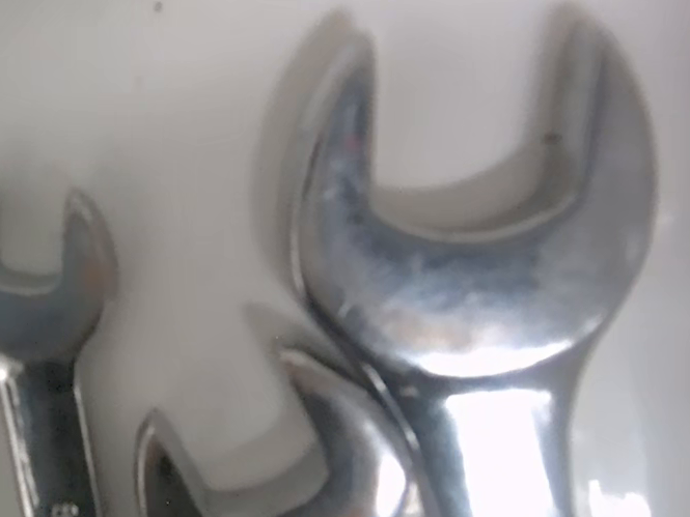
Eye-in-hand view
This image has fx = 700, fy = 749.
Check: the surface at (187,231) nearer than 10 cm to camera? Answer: Yes.
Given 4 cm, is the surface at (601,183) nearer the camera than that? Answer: No.
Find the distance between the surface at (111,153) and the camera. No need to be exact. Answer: About 7 cm.
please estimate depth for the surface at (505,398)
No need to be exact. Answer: About 8 cm.
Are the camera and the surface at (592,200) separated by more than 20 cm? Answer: No.
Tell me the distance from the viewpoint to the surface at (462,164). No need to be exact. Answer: About 8 cm.
